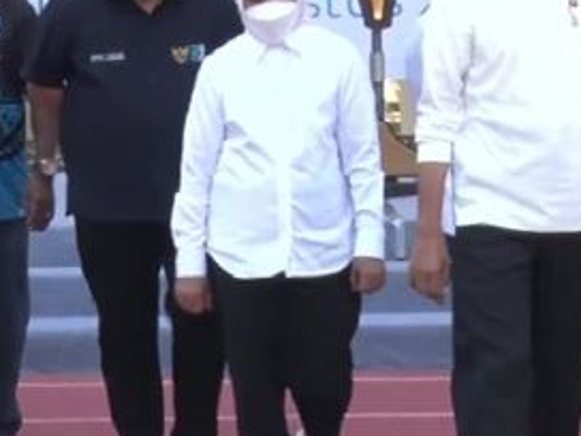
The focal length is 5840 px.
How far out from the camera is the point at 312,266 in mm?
16380

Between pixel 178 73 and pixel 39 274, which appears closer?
pixel 178 73

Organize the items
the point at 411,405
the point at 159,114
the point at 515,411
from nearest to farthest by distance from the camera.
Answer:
the point at 515,411, the point at 159,114, the point at 411,405

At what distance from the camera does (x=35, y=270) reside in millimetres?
27034

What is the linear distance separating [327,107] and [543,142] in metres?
1.66

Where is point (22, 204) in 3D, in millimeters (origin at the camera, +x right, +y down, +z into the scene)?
(-890, -46, 19405)

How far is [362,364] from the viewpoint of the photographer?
2544 centimetres

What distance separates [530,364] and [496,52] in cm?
82

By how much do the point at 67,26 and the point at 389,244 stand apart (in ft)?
26.7

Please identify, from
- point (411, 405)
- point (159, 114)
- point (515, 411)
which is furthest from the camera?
point (411, 405)

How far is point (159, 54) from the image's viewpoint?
18.4m

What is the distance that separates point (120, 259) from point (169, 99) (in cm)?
56

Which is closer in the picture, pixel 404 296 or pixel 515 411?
pixel 515 411

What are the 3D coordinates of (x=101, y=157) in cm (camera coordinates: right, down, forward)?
(-60, -19, 1845)

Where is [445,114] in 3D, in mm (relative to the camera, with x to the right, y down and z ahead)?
(399, -267, 15063)

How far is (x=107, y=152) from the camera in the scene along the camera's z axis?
725 inches

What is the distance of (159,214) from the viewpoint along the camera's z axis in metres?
18.4

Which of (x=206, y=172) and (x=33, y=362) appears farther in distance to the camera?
(x=33, y=362)

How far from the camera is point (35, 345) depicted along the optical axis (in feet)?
82.6

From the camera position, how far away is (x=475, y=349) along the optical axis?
49.3 ft

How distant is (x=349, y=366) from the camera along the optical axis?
55.0 ft

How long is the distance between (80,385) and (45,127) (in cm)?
542

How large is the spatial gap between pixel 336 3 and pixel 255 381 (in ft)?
39.6
